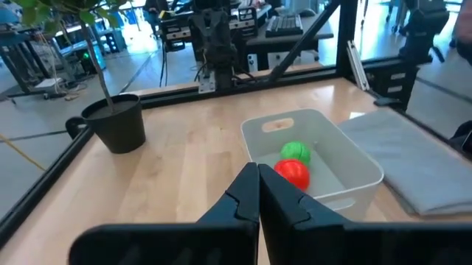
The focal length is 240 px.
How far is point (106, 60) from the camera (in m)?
4.84
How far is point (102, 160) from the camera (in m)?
0.51
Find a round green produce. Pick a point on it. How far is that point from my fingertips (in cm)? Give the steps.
Where the fingertips would meet: at (260, 176), depth ≈ 11.0 cm
Round green produce: at (296, 151), depth ≈ 37.9 cm
Ahead = object depth - fingertip depth = 37.9 - 11.0 = 26.9 cm
Right of the fingertips ≈ 8.2 cm
Down from the fingertips ≈ 0.7 cm
Total distance = sqrt(ahead^2 + right^2 + down^2) = sqrt(26.9^2 + 8.2^2 + 0.7^2) = 28.1 cm
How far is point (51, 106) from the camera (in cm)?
344.2
